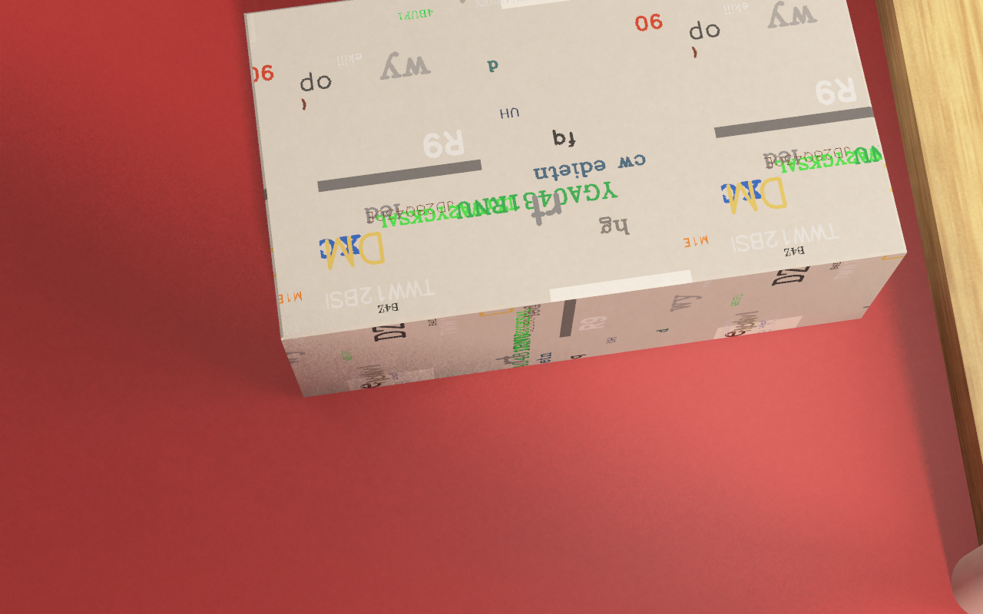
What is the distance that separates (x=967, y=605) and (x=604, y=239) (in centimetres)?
14.8

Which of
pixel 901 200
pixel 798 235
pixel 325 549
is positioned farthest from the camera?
pixel 901 200

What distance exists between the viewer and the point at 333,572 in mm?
476

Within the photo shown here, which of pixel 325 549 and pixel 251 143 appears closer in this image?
pixel 325 549

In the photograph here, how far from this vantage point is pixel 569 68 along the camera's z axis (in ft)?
1.51

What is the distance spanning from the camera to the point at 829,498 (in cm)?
48.4

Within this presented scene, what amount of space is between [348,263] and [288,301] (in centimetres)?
1.9

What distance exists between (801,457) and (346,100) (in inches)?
6.64

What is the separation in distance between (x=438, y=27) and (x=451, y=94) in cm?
2.1

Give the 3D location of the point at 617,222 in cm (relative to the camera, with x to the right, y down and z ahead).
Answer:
(3.4, -2.3, 44.7)

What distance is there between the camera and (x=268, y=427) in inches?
19.28

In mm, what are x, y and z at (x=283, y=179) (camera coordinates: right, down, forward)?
(-57, -35, 451)

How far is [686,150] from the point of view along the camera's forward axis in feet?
1.49

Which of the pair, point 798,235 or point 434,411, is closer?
point 798,235

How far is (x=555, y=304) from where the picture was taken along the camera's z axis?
443 millimetres

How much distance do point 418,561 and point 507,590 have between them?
2.7 centimetres

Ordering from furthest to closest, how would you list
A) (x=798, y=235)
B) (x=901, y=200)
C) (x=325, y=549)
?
(x=901, y=200) → (x=325, y=549) → (x=798, y=235)

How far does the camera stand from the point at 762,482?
0.48 m

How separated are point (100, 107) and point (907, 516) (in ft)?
0.91

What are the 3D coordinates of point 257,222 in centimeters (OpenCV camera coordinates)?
(-7.2, -2.6, 51.0)

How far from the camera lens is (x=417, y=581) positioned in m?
0.48

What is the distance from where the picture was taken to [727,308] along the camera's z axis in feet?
1.54
